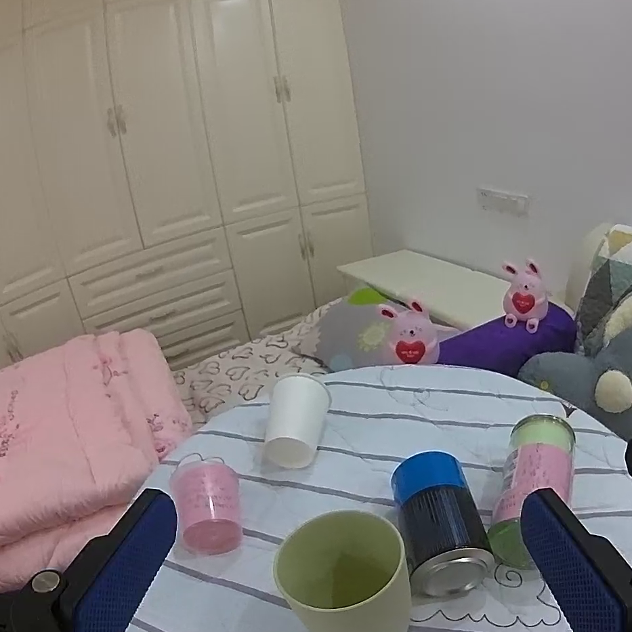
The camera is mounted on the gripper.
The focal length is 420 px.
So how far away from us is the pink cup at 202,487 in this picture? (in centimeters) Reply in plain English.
The estimated depth of the pink cup at 202,487 from the camera is 34.4 cm.

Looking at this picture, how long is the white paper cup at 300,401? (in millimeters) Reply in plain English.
The maximum extent of the white paper cup at 300,401 is roughly 103 mm.

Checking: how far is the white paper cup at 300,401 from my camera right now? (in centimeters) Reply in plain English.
The camera sees the white paper cup at 300,401 at a depth of 44.0 cm.

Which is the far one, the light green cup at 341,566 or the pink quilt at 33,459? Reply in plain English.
Of the light green cup at 341,566 and the pink quilt at 33,459, the one sitting further away is the pink quilt.

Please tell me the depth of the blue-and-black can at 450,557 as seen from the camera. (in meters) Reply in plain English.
The distance between the lens and the blue-and-black can at 450,557 is 0.261 m.

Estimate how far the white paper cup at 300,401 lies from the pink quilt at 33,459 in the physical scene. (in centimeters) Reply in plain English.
Straight-line distance, the pink quilt at 33,459 to the white paper cup at 300,401: 73.4 cm.

